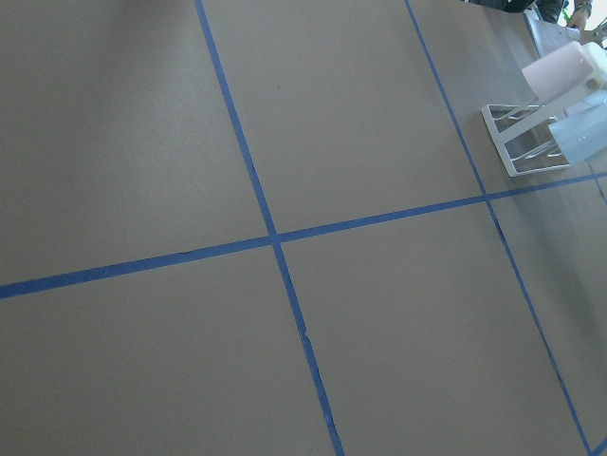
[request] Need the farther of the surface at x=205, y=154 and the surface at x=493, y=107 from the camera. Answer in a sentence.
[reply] In terms of distance to the camera, between the surface at x=205, y=154 and the surface at x=493, y=107 the larger belongs to the surface at x=493, y=107.
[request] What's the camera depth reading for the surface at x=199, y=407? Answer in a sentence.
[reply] The camera sees the surface at x=199, y=407 at a depth of 14.7 inches.
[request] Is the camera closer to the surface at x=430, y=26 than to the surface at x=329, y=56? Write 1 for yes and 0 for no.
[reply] 0
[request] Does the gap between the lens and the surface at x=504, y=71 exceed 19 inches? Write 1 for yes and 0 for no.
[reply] 1
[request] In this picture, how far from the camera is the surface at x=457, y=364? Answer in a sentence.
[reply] In this image, the depth of the surface at x=457, y=364 is roughly 21.4 inches.
